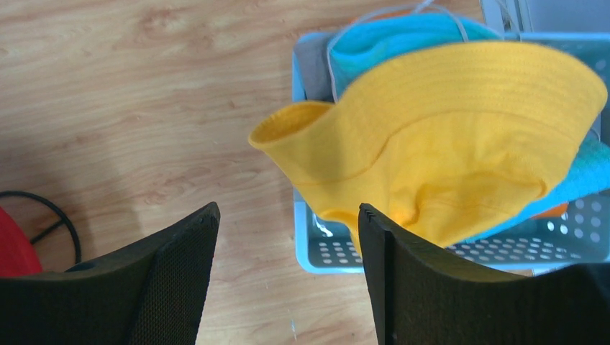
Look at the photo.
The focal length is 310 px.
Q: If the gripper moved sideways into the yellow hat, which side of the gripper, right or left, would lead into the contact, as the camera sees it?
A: Right
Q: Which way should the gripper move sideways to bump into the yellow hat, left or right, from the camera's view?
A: Right
